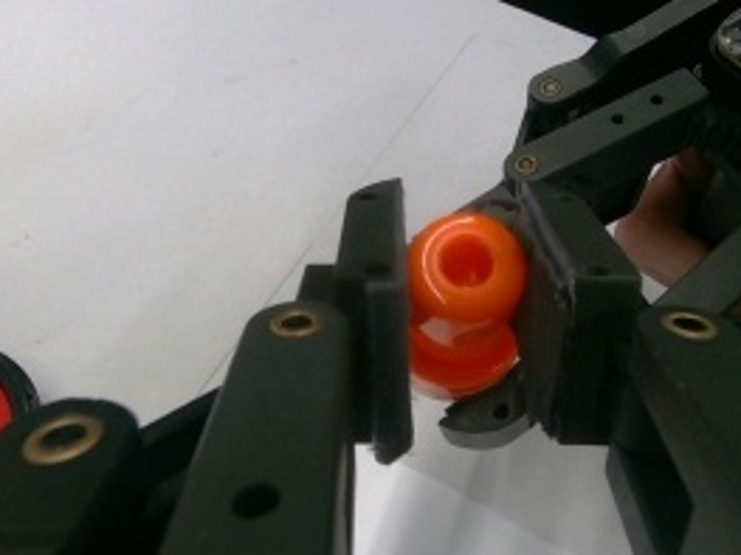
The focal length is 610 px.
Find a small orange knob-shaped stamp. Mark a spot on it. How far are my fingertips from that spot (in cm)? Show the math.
Where the fingertips would meet: at (444, 266), depth ≈ 10.8 cm
Small orange knob-shaped stamp: at (463, 252), depth ≈ 10.7 cm
Ahead = object depth - fingertip depth = 10.7 - 10.8 = -0.1 cm
Right of the fingertips ≈ 0.3 cm
Down from the fingertips ≈ -0.3 cm
Total distance = √(ahead² + right² + down²) = √((-0.1)² + 0.3² + (-0.3)²) = 0.4 cm
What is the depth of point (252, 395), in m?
0.066
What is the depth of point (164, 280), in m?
0.220
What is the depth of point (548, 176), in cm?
13.6
